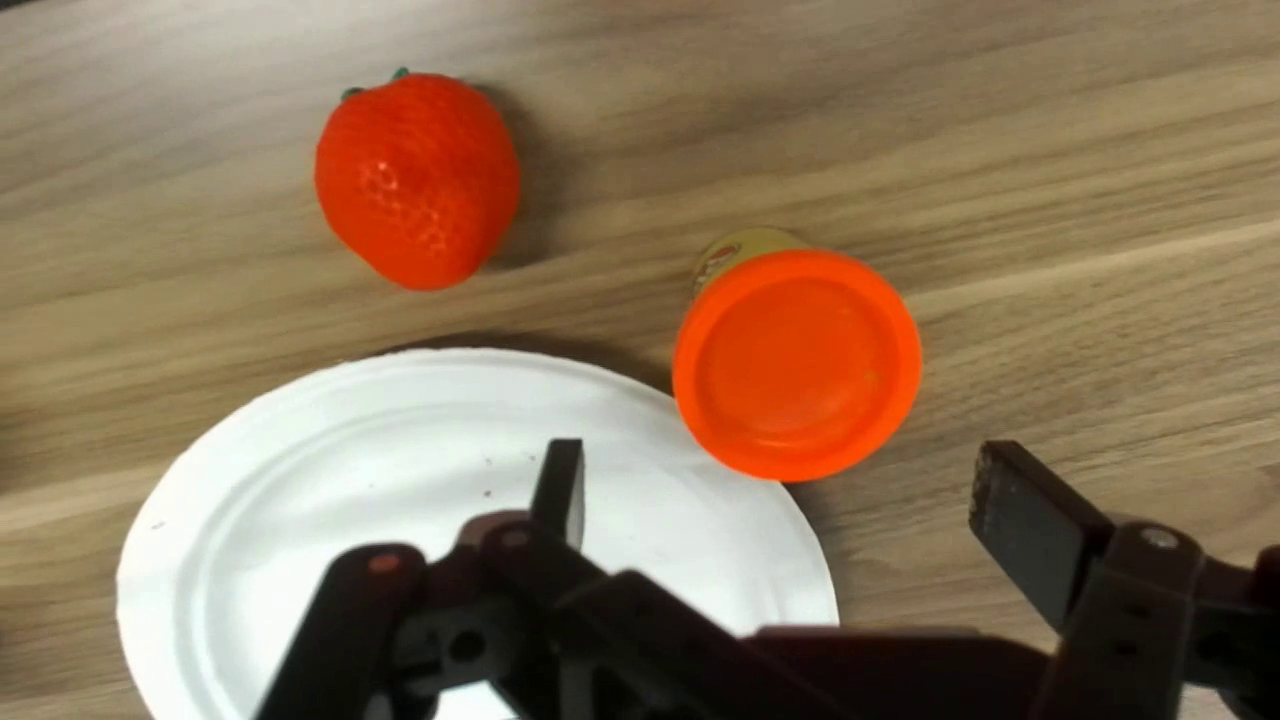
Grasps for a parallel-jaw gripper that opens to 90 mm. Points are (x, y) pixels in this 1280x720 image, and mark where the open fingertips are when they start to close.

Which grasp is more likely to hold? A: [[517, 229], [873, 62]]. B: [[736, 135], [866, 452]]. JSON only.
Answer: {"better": "B", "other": "misses"}

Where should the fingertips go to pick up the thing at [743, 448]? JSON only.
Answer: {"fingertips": [[638, 389], [913, 254]]}

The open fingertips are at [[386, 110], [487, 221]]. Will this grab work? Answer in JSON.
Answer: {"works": false, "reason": "too_narrow"}

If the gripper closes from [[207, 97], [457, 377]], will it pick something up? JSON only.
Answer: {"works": false, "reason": "slips"}

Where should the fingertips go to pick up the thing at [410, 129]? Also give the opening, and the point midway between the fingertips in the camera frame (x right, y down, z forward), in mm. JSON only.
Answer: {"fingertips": [[341, 40], [515, 286]], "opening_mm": 67, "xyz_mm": [-50, -46, 175]}

